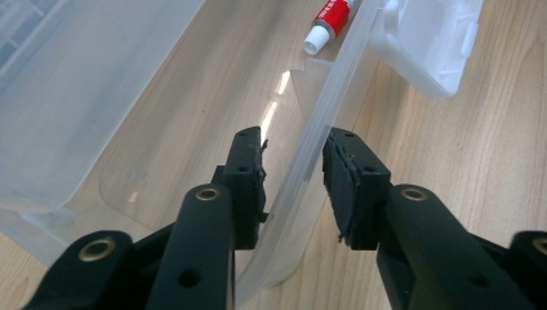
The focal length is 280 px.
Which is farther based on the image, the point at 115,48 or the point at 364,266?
the point at 115,48

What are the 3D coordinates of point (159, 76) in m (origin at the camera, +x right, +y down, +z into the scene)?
(-0.104, -0.071, 0.254)

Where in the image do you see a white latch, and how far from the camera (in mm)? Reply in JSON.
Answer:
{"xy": [432, 39], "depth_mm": 135}

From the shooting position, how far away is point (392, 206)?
7.0cm

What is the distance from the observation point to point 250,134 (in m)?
0.105

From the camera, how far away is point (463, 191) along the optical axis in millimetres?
163

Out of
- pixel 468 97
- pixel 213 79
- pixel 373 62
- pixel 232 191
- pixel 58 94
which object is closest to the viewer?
pixel 232 191

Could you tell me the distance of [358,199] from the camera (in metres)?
0.075

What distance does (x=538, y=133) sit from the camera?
165 mm

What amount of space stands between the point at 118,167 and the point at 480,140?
10.30 inches

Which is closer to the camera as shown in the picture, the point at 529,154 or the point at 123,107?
the point at 529,154

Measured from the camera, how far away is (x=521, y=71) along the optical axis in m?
0.181

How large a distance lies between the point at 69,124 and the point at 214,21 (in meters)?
0.163

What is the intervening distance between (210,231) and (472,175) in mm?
168

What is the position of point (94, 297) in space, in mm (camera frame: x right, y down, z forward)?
(-30, 24, 47)

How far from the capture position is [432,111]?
0.185 metres

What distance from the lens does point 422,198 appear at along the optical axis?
0.072m

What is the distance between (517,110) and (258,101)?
17.1 centimetres
